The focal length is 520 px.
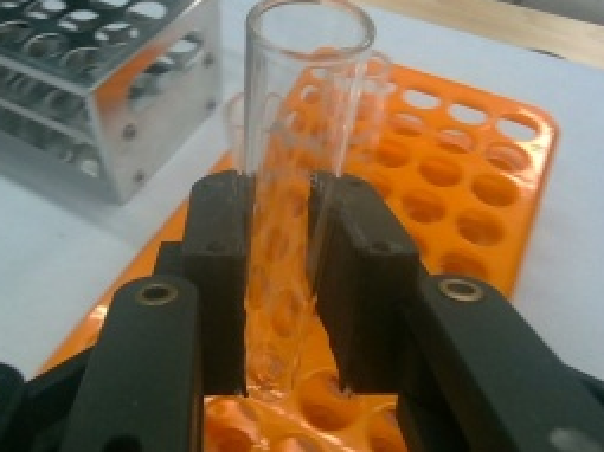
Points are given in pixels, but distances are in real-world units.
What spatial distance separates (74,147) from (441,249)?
0.186 m

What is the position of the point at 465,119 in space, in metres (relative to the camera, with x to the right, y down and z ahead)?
(0.076, -0.050, 0.252)

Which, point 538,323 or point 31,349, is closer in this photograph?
point 31,349

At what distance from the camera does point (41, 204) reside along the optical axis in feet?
0.849

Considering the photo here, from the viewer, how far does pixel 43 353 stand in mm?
209

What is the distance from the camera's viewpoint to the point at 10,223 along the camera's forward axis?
0.249m

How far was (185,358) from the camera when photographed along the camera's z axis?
6.0 centimetres

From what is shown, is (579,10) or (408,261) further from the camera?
(579,10)

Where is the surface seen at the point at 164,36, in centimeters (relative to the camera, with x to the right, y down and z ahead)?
(-6.6, -9.0, 23.8)

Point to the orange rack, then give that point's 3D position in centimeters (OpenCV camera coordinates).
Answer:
(460, 190), at (6.4, -1.5, 21.8)

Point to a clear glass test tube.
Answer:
(299,114)

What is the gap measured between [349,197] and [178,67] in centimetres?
19.8

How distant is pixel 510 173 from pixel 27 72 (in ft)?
0.706

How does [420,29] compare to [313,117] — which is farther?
[420,29]

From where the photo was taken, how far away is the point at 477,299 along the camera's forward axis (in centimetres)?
7.6

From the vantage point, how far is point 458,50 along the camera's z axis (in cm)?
37.1

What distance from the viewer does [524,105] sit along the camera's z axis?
25.5 cm

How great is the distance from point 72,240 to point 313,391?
15.2 centimetres

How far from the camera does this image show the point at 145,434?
0.049 metres
